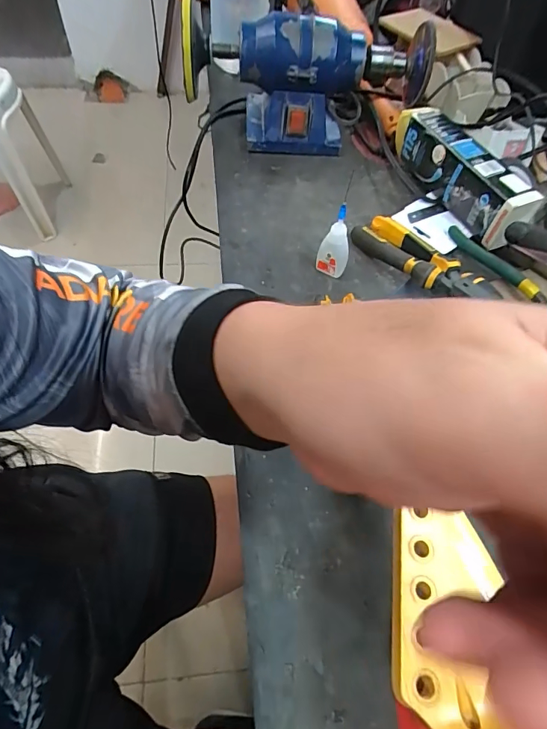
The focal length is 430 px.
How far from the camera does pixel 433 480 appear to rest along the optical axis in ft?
0.260

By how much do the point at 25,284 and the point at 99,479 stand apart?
0.349m

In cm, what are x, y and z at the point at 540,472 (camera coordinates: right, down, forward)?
(4.1, 1.7, 6.6)

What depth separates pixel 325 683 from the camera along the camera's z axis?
0.293 meters

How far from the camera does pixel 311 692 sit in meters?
0.291

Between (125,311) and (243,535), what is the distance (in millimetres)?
199

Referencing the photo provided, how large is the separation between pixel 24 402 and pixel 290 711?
268 millimetres

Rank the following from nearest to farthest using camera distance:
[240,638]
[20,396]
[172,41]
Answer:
[20,396]
[240,638]
[172,41]

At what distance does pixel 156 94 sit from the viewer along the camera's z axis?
209.7cm

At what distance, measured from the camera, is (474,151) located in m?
0.507

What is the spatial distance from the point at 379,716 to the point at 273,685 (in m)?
0.073

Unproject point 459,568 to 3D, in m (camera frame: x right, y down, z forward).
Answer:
(0.117, 0.129, 0.267)

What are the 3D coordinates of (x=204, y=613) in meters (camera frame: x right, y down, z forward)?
(-0.156, 0.563, 0.957)

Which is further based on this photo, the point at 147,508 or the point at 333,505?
the point at 147,508

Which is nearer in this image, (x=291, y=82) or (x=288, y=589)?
(x=288, y=589)

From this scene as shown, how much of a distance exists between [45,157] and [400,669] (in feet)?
6.399

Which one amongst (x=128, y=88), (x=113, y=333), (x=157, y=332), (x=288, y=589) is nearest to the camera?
(x=157, y=332)

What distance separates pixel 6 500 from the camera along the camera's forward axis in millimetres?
452

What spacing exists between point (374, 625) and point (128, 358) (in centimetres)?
25.7

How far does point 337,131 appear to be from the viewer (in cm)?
64.0

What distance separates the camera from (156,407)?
260 millimetres

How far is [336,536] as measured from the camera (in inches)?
13.66

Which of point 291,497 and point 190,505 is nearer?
point 291,497
